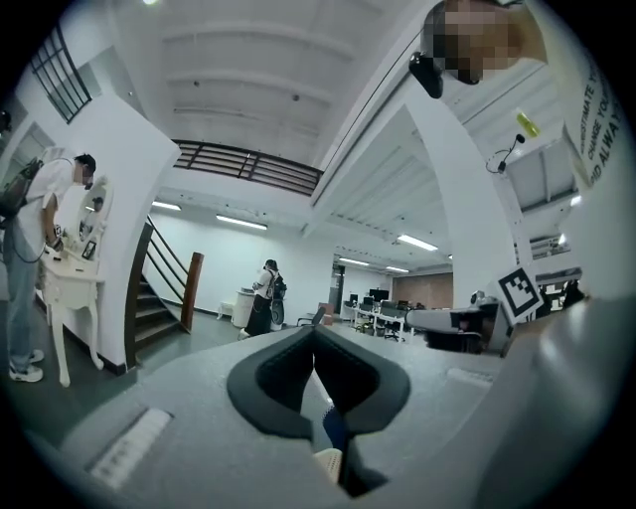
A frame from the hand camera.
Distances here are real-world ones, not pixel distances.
Q: How far does pixel (345, 203) sit from pixel (240, 244)?
A: 8.7 ft
Q: Going by depth from the camera, is pixel (345, 203) the nearer one relative to pixel (240, 244)?
A: yes
Q: Depth-wise, pixel (410, 157) or pixel (253, 275): which comes first?
A: pixel (410, 157)
Q: Tell me the distance from the viewpoint to pixel (190, 319).
A: 6.1 ft
Q: Guess how far pixel (202, 206) is from the lens.
A: 10.5 ft
Q: Pixel (229, 303) — depth?
A: 9.9 ft
Q: If you measured straight from pixel (202, 206) to pixel (229, 303) with a ruler, what would you get?
A: 8.2 ft
